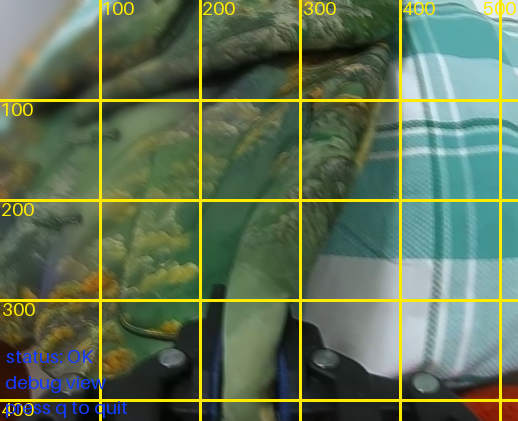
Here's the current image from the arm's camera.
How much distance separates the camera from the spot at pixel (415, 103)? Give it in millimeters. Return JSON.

{"result_mm": 207}

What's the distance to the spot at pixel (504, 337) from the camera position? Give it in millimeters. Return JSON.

{"result_mm": 126}

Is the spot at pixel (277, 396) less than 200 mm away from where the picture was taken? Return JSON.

{"result": true}

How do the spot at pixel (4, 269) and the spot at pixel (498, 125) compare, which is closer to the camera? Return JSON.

{"result": "spot at pixel (498, 125)"}

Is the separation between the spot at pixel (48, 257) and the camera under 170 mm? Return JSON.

{"result": false}

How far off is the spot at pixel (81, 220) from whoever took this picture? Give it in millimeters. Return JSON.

{"result_mm": 226}

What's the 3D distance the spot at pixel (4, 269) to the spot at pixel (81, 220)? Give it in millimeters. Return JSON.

{"result_mm": 114}

